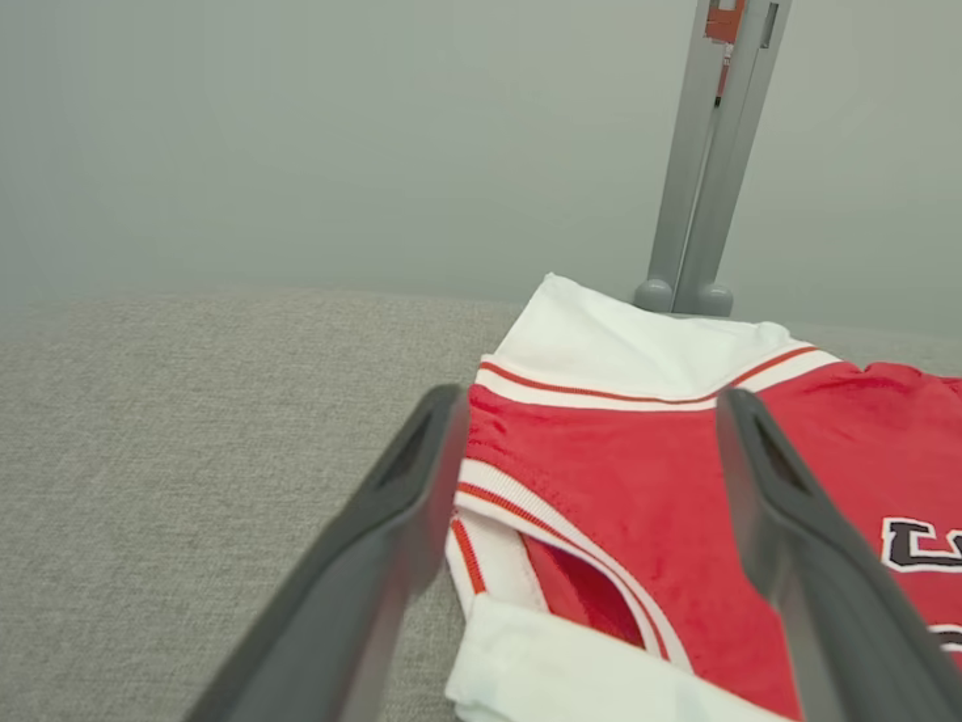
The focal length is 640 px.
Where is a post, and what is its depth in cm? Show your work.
Position in the image: (701, 114)
Edges: (678, 105), (758, 122)
Size in pixels = sqrt((758 - 678)**2 + (122 - 105)**2) = 82 px
Physical size ~ 7.3 cm
Depth = focal length * physical size / size in pixels = 640 * 7.3 / 82 = 57.0 cm
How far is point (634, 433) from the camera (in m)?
0.240
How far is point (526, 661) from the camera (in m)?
0.152
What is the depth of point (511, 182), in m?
0.597
